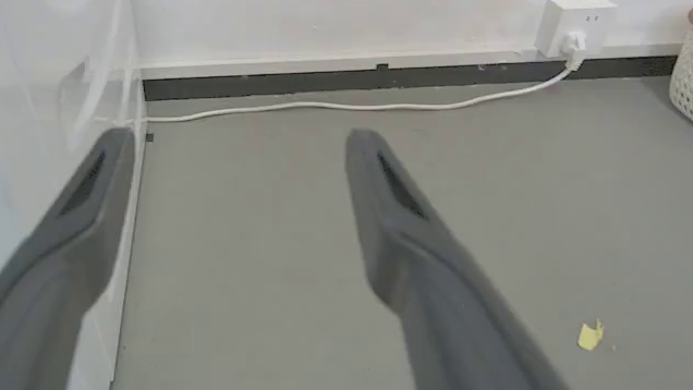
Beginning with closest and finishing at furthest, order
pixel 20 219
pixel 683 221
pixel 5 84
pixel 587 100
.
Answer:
pixel 5 84 → pixel 20 219 → pixel 683 221 → pixel 587 100

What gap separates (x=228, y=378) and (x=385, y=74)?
0.535m

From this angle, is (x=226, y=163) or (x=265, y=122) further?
(x=265, y=122)

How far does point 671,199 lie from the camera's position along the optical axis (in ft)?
2.688

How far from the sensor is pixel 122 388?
0.531m

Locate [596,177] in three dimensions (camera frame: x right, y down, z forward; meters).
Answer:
(0.338, -0.030, 0.832)

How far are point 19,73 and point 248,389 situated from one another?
395 millimetres

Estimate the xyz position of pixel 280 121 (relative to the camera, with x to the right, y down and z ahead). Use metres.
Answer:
(-0.103, -0.116, 0.841)

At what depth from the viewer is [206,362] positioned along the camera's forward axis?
1.855 ft

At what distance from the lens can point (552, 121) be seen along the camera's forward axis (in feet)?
2.986

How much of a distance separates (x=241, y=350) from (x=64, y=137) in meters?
0.315

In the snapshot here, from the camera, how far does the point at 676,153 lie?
0.890 meters

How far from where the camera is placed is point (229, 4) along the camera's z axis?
29.74 inches

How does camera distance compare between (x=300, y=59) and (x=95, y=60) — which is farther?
(x=300, y=59)

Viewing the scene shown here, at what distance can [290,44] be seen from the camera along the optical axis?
0.823 meters

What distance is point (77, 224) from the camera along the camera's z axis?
7.7 cm

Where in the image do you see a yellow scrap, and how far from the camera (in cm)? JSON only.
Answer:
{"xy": [587, 333], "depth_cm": 65.6}

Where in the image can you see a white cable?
(462, 105)

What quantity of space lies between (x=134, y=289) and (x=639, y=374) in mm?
533
